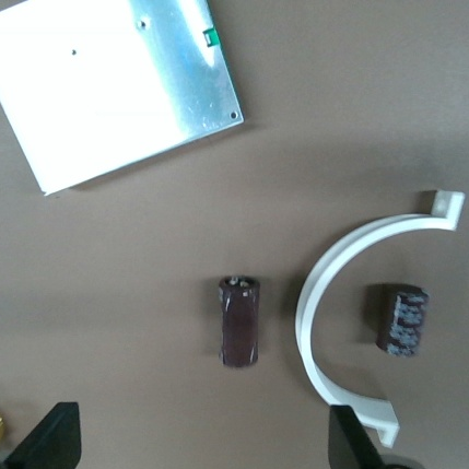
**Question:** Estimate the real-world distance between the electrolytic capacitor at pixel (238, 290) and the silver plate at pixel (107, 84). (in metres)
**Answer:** approximately 0.150 m

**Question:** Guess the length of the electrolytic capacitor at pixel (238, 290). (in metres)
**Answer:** approximately 0.066 m

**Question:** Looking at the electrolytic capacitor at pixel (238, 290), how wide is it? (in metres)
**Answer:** approximately 0.025 m

